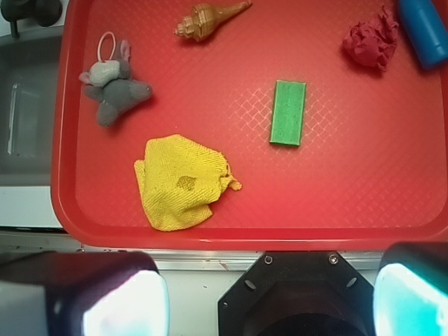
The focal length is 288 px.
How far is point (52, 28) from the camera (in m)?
0.303
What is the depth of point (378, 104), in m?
0.287
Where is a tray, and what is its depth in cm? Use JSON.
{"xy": [258, 235], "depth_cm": 27.1}
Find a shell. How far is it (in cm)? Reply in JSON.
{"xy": [210, 19], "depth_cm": 28.2}
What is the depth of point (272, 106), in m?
0.289
